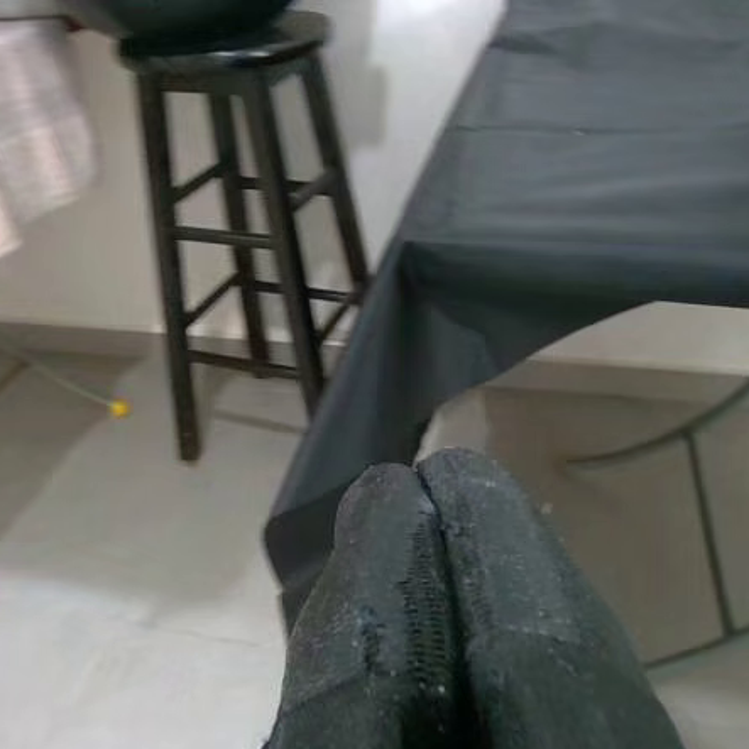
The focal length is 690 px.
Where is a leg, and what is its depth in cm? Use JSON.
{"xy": [153, 100], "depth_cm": 86.9}
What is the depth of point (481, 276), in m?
0.307
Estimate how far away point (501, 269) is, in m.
0.304
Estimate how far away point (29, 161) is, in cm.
78.7
